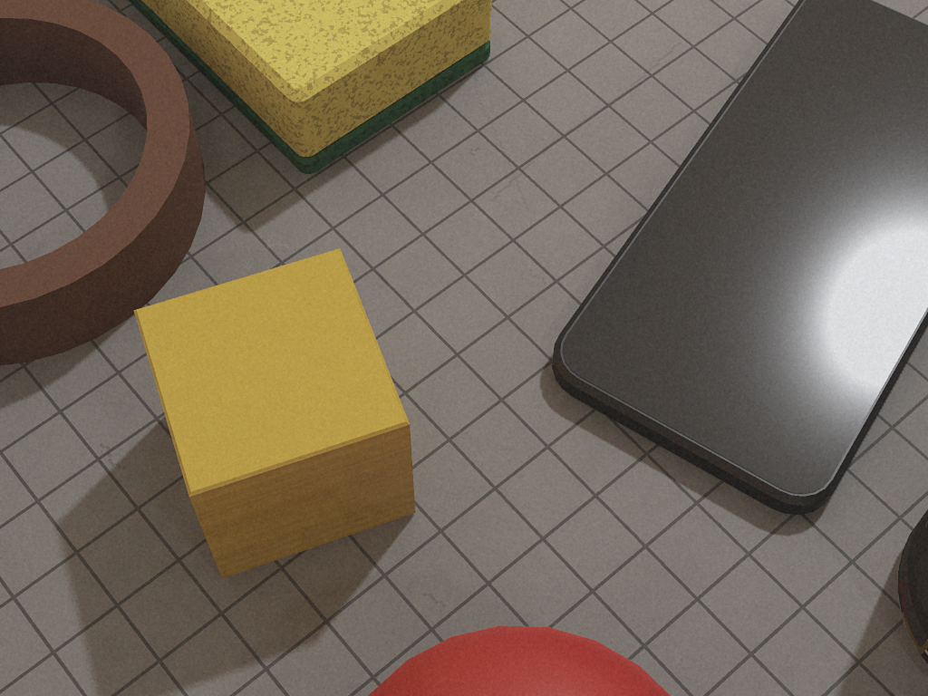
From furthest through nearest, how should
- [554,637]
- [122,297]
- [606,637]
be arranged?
[122,297] > [606,637] > [554,637]

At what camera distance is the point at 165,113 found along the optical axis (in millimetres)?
331

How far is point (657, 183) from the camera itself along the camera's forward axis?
1.153 ft

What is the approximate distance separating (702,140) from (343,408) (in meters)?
0.131

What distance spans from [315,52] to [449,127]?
44mm

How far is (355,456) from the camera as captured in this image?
0.271 meters

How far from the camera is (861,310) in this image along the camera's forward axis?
32.3 centimetres

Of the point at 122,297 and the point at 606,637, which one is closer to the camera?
the point at 606,637

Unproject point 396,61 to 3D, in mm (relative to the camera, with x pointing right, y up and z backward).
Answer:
(-17, 70, -342)

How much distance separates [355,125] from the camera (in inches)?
13.74

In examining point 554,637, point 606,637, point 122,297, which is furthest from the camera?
point 122,297

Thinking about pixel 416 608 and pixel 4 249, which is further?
pixel 4 249

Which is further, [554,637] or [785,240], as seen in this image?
[785,240]

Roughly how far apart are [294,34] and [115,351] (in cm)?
8.7

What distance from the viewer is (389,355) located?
32.6 centimetres

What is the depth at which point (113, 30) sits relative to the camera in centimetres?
34.4

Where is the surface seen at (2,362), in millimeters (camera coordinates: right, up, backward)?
(-107, -3, -323)

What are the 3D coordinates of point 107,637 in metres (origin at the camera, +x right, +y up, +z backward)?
(-0.075, -0.061, -0.291)

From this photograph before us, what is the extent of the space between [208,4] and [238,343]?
0.345 feet

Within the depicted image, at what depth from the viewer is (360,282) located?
0.336 m

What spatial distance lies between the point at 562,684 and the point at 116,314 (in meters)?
0.154

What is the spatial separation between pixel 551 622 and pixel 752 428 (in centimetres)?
6.2

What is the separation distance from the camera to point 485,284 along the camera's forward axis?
336 mm
